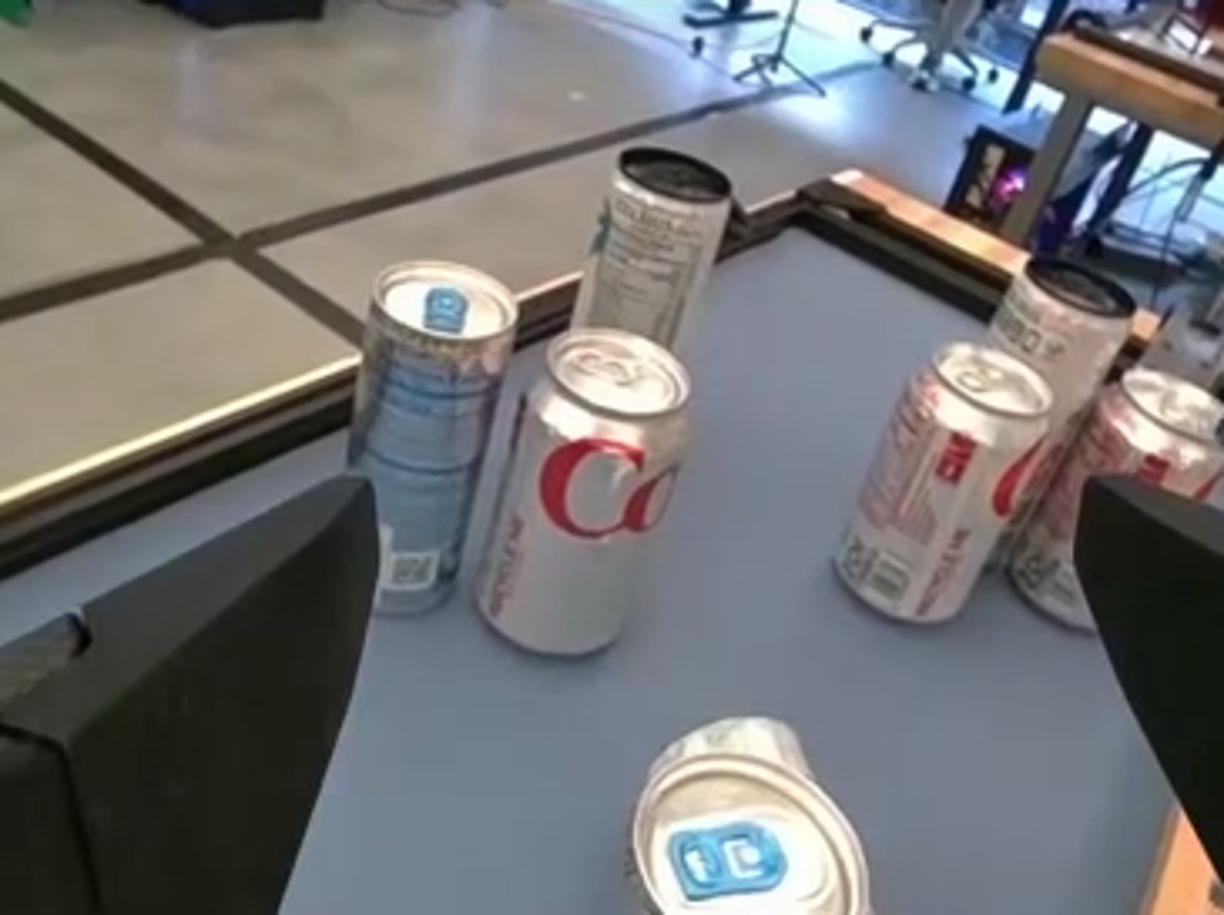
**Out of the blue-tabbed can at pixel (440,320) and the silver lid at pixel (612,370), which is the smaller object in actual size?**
the silver lid

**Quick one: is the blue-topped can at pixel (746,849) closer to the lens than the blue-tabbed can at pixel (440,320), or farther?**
closer

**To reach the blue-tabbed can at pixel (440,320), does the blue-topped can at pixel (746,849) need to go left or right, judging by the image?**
left

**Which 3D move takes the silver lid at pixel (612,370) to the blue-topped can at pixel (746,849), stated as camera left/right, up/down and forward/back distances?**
right 3.1 centimetres, down 9.7 centimetres, back 17.2 centimetres

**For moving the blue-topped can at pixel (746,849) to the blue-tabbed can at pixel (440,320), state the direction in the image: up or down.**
up

